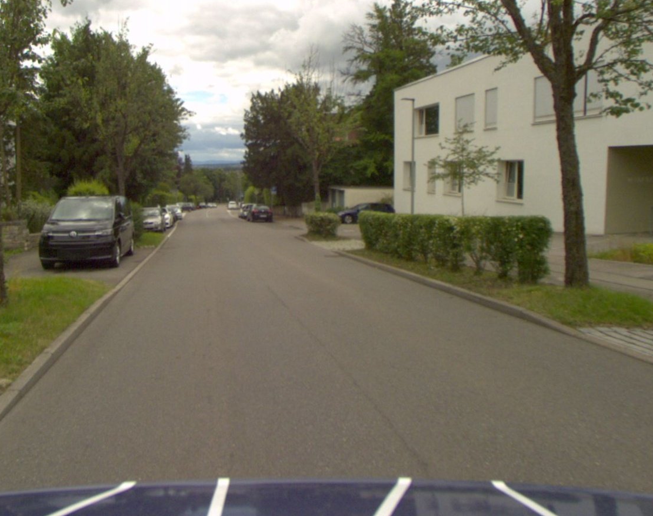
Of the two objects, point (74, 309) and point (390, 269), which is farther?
point (390, 269)

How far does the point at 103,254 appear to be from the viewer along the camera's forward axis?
12047 mm

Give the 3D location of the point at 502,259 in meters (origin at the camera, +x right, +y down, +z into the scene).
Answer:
(2.73, 0.00, 9.51)

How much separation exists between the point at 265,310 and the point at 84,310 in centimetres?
271

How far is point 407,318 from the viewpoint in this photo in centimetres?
823

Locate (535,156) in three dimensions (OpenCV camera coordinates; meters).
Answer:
(8.29, -4.28, 24.00)

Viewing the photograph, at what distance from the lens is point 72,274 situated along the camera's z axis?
1225cm

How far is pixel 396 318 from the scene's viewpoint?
8207 millimetres

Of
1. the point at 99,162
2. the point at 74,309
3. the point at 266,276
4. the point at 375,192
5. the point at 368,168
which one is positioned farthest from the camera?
the point at 368,168

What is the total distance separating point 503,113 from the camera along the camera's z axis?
26.0 meters

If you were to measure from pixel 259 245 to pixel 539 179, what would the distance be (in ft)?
39.1

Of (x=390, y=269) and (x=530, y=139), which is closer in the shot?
(x=390, y=269)

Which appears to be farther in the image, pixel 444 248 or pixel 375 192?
pixel 375 192

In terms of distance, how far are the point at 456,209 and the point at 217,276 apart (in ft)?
70.0

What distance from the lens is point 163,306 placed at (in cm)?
860

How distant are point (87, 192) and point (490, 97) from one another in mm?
20690

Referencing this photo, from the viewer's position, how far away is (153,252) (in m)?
18.1

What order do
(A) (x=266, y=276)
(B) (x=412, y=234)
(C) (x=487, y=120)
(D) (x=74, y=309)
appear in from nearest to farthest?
(D) (x=74, y=309) → (A) (x=266, y=276) → (B) (x=412, y=234) → (C) (x=487, y=120)

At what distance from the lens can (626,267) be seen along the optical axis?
43.4 ft

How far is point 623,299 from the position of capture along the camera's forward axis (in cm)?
982

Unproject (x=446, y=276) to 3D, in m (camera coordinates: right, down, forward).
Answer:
(2.31, 0.34, 11.82)

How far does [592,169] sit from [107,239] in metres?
17.1

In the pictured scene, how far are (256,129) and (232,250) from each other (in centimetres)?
3131
